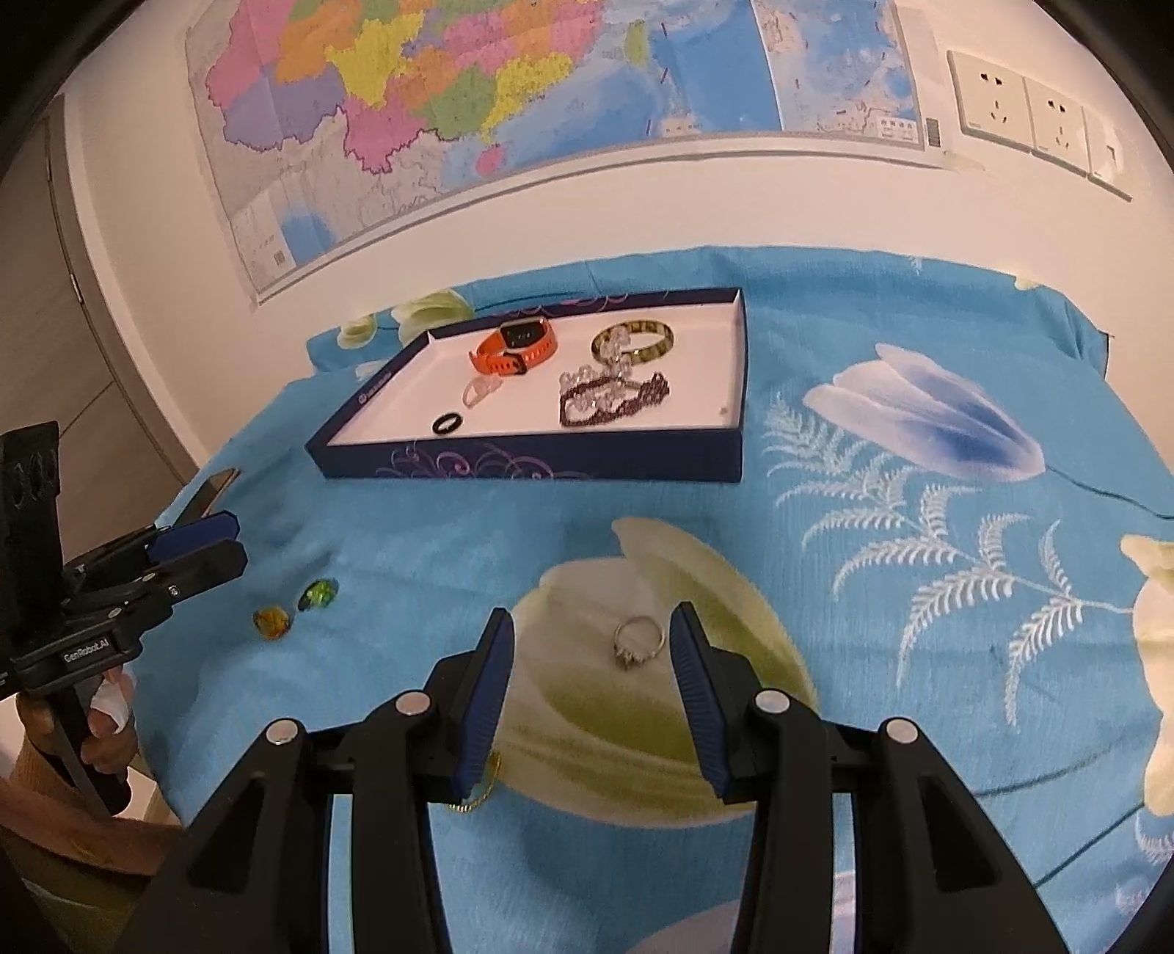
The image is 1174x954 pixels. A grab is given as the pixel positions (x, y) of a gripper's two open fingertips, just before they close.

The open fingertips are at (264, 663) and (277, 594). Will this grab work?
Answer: Yes

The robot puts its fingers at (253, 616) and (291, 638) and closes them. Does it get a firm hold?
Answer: No

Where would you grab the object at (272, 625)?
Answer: [[269, 647], [279, 604]]

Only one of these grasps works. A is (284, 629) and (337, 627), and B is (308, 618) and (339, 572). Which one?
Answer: B

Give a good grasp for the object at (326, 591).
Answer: [[296, 593], [348, 596]]

